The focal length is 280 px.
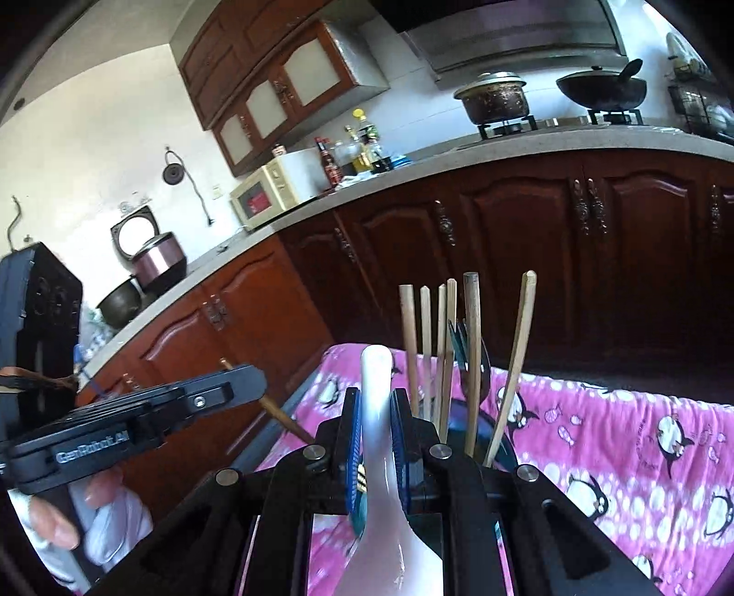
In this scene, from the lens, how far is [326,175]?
1155 mm

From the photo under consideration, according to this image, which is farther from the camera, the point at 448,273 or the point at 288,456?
the point at 448,273

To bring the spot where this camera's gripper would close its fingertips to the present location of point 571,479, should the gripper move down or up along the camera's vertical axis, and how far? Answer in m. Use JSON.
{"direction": "down", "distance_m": 0.115}

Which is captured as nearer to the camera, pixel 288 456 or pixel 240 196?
pixel 288 456

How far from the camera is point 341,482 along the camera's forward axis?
6.9 centimetres

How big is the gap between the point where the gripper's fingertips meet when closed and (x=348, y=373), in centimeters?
31.3

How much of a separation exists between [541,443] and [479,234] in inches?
25.03

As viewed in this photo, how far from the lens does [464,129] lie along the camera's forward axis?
96.4cm

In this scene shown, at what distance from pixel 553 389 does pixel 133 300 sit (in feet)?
4.413

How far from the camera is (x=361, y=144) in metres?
1.008

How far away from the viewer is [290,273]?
4.100 feet

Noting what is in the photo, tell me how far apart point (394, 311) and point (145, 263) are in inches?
40.60

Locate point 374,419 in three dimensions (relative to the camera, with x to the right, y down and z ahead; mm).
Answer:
(2, 39, 114)

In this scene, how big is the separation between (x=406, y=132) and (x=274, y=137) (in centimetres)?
66.1

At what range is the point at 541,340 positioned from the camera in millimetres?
816

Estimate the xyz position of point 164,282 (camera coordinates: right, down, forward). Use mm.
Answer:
(-809, -173, 890)

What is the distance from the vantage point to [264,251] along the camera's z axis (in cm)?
115.0

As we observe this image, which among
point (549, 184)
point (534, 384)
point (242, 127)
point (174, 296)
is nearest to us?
point (534, 384)

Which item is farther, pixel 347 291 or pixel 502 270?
pixel 347 291

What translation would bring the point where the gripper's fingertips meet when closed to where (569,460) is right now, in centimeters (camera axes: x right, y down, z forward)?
(19.8, 9.8, 7.7)

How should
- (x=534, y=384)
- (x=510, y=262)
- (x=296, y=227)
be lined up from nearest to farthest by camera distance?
(x=534, y=384), (x=510, y=262), (x=296, y=227)

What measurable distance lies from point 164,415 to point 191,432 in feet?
3.702

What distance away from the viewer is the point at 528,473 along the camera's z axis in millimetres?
64

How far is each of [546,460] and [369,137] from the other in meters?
1.071

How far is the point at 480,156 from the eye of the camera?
567 millimetres

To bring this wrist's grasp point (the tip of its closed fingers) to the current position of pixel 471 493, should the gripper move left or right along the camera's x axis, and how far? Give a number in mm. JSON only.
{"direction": "right", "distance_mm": 25}

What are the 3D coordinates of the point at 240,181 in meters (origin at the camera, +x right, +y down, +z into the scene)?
(-0.832, -0.926, 1.509)
